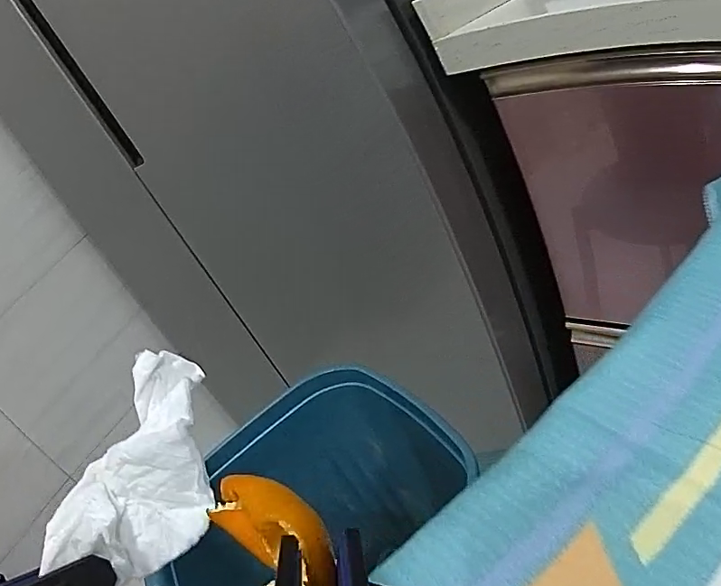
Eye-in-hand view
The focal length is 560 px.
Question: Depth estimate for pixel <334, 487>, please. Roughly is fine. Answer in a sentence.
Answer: Along the camera's viewing axis, pixel <334, 487> is 0.41 m out.

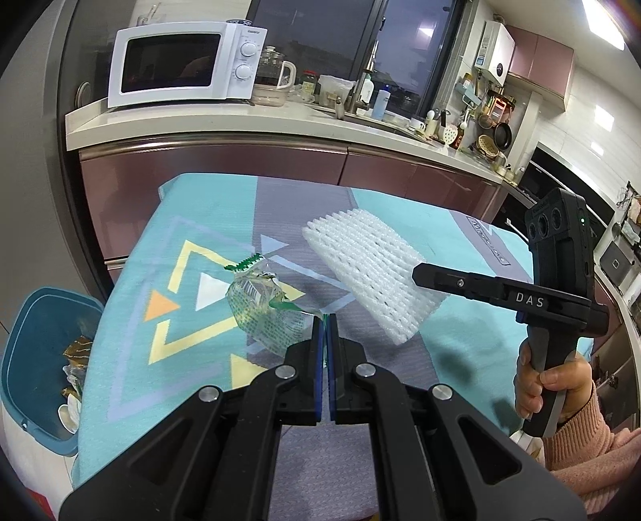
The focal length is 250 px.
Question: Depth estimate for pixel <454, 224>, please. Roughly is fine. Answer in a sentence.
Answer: Along the camera's viewing axis, pixel <454, 224> is 0.48 m out.

